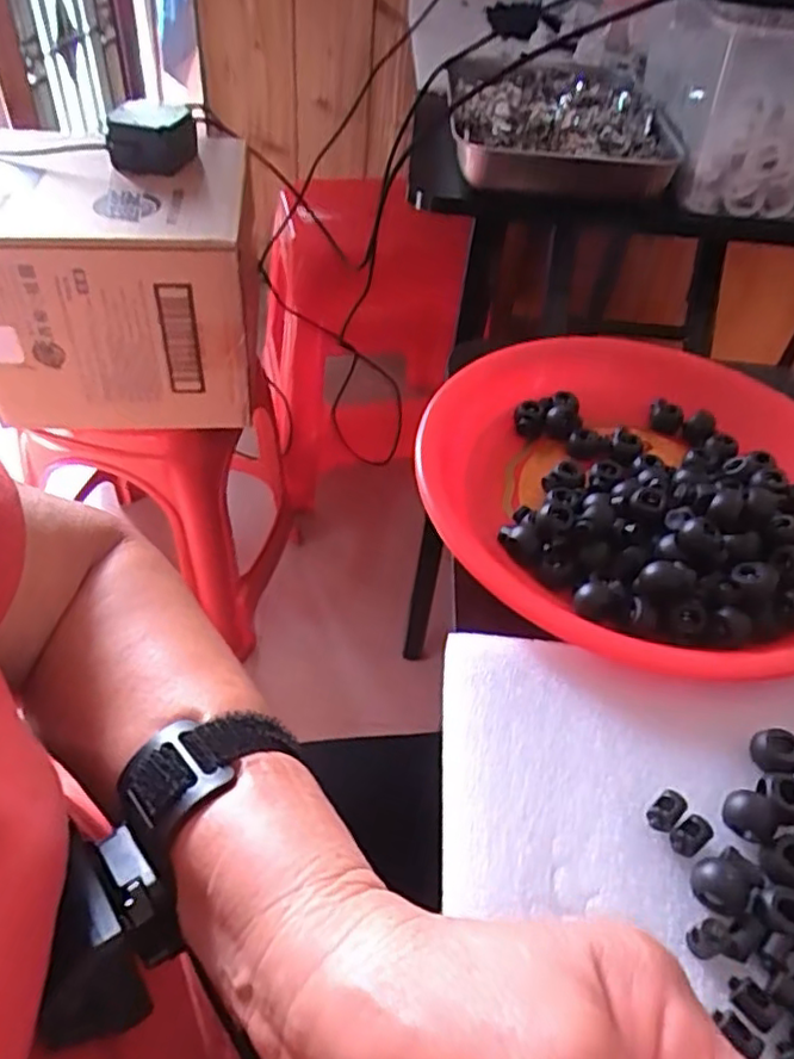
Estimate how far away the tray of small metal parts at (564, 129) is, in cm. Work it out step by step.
Edge pixels: (451, 129), (677, 141)
Physical size ≈ 21.0 cm
Size in pixels = √((677 - 451)² + (141 - 129)²) = 226 px
Focal length ≈ 730 px
Depth = focal length · physical size / size in pixels = 730 · 21.0 / 226 = 67.8 cm
